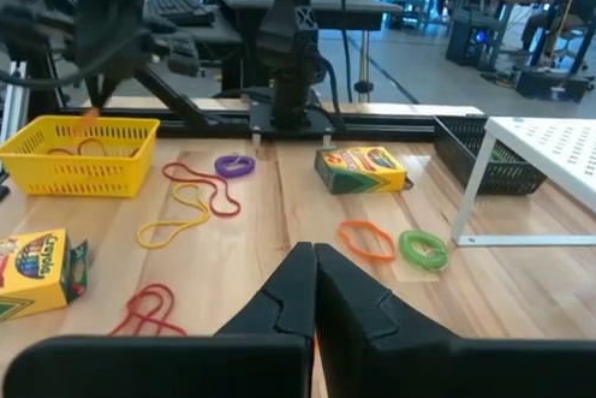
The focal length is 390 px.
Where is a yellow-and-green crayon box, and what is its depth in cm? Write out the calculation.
Location: (358, 170)
Opposite edges: (318, 172), (403, 167)
Apparent span = sqrt((403 - 318)^2 + (172 - 167)^2) = 85 px
True span: about 10.7 cm
Depth = focal length * true span / apparent span = 390 * 10.7 / 85 = 49.1 cm
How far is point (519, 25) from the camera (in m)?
3.841
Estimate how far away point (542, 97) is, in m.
3.438
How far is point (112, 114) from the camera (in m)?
0.613
